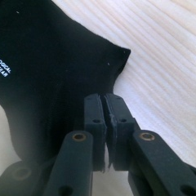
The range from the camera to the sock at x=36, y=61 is 0.120 m.
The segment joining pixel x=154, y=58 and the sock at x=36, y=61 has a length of 0.091 m.
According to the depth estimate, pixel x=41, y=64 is 0.119 m from the camera.
